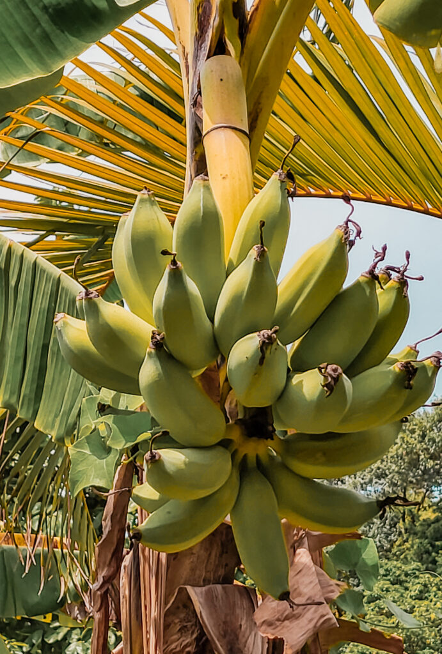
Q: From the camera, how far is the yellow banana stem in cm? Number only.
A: 82.1
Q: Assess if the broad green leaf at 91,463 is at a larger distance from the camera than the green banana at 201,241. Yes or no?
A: yes
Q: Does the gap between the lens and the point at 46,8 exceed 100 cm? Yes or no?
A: no
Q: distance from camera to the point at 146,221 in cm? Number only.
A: 78.0
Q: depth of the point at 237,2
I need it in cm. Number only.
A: 86.3
